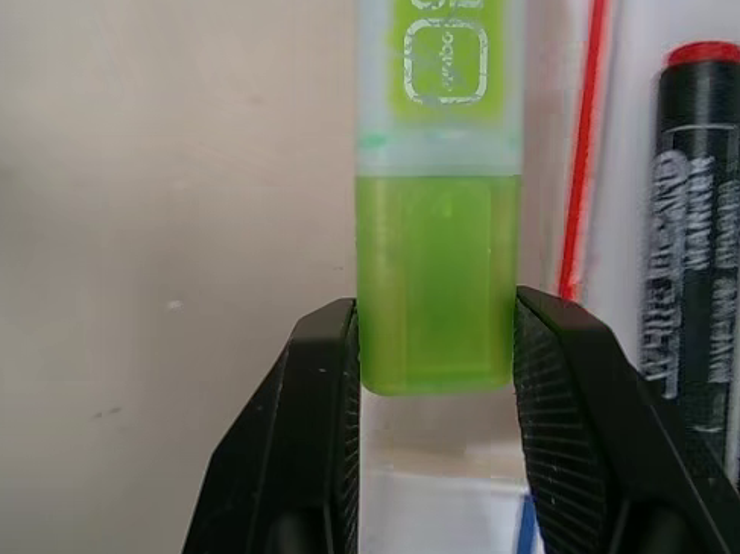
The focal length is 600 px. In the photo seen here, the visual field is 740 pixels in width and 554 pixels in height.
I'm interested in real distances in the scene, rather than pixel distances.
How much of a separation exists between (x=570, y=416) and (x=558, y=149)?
83mm

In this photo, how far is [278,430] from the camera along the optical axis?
0.220ft

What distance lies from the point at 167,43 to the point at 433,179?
8.9 cm

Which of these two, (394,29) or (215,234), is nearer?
(394,29)

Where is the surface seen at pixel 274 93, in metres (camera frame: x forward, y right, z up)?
(0.141, -0.023, 0.044)

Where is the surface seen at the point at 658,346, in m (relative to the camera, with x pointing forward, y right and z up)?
(0.126, 0.062, -0.015)

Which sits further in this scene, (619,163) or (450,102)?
(619,163)

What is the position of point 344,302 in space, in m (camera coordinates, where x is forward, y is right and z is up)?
(0.095, -0.004, -0.004)

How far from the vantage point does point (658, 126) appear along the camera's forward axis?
5.16 inches

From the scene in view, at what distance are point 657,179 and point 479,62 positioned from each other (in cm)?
6.6

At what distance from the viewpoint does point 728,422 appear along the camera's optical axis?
4.83 inches

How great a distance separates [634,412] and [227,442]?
4.5 cm

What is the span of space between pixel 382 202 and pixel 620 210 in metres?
0.073

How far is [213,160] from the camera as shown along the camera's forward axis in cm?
14.0

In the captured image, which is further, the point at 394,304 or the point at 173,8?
the point at 173,8

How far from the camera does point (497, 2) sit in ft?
0.277

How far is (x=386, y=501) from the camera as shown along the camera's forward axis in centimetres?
13.2

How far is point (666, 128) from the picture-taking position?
0.129 metres

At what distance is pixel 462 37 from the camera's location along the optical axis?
0.085m

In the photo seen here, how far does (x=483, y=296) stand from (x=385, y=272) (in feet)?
0.051

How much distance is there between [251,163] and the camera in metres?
0.140
